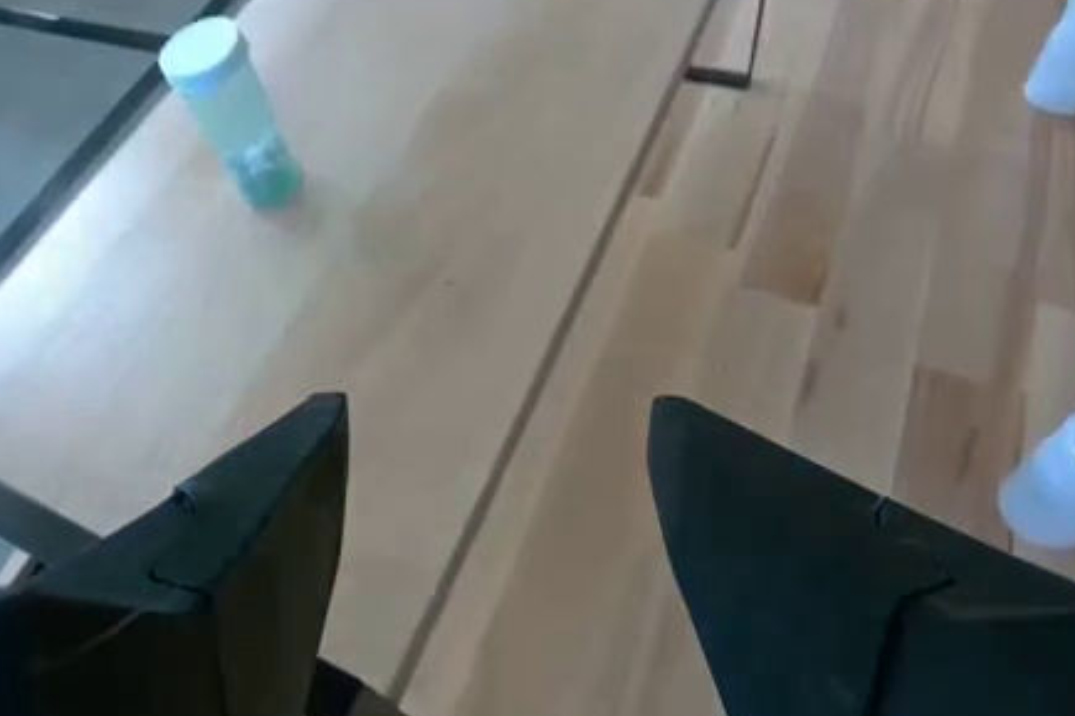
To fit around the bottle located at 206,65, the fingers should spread 0.9 in.
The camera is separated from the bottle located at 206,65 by 9.3 in.
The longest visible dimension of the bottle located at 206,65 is 2.7 in.
